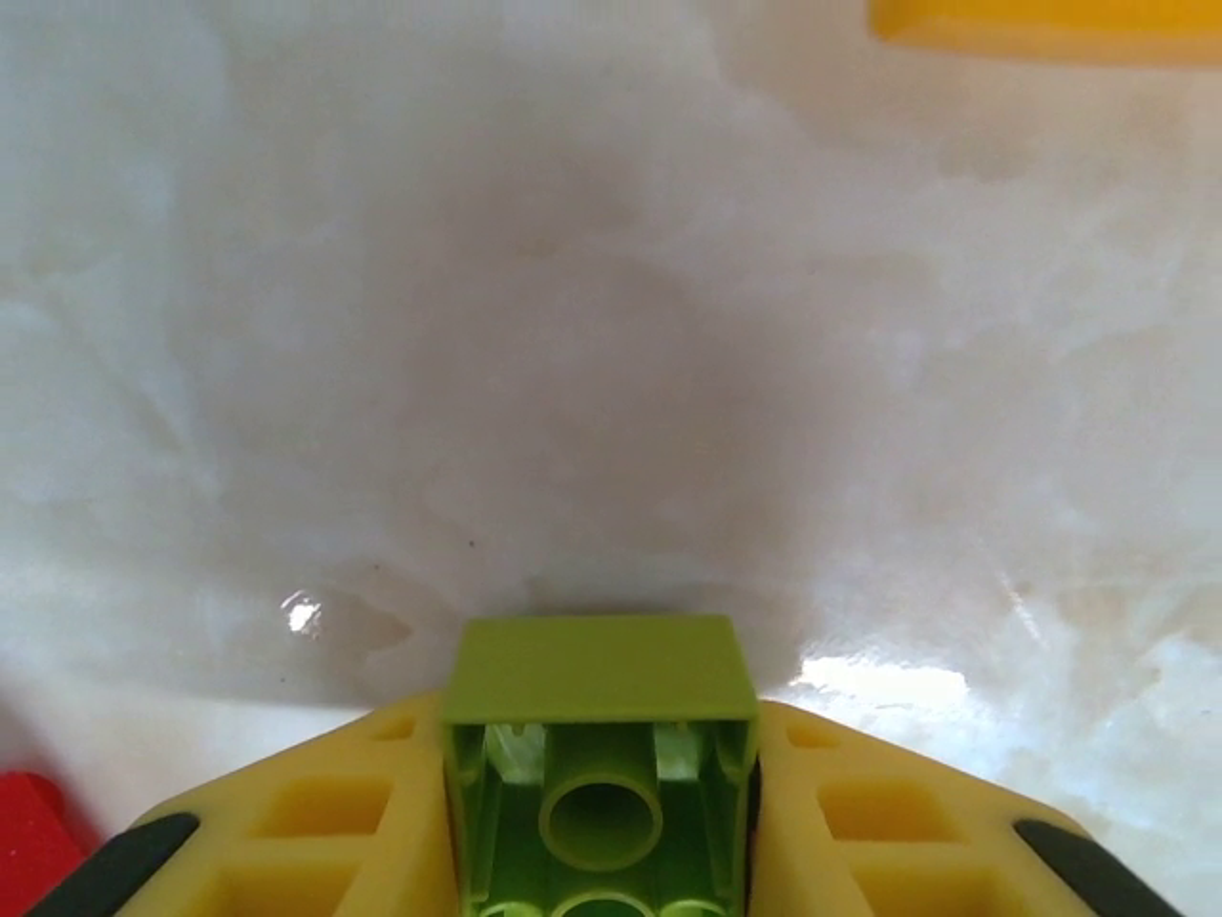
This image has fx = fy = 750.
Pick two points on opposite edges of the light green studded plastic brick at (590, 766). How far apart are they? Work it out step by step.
Actual size ~ 3.0 cm
Edges: (445, 766), (753, 766)
Apparent size = 753 - 445 = 308 px
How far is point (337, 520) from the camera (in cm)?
9.3
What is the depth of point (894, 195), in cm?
8.2
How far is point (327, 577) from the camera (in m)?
0.095
